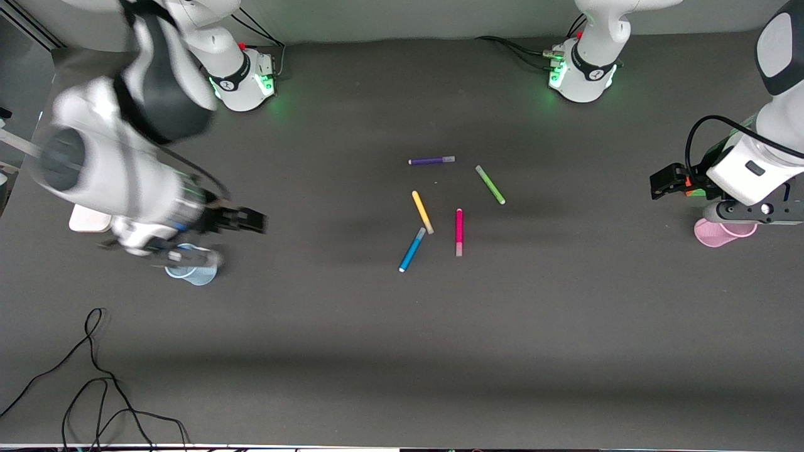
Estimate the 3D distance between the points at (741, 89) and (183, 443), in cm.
178.8
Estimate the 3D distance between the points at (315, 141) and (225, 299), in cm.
51.1
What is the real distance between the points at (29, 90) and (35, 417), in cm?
222.5
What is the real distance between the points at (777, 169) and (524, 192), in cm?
66.1
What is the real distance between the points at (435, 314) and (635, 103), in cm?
86.7
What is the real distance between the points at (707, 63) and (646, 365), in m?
0.956
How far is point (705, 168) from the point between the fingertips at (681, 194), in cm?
12.3
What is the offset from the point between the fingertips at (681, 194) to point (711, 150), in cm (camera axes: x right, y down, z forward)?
-3.6, -5.3, -11.5
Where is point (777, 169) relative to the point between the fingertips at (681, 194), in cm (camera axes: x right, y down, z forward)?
-3.3, -1.3, -21.2
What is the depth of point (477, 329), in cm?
101.3
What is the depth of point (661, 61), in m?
1.271
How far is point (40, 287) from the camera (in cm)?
110.1
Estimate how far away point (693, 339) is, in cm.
97.7
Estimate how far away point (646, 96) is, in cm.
122.0
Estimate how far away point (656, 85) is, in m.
1.239
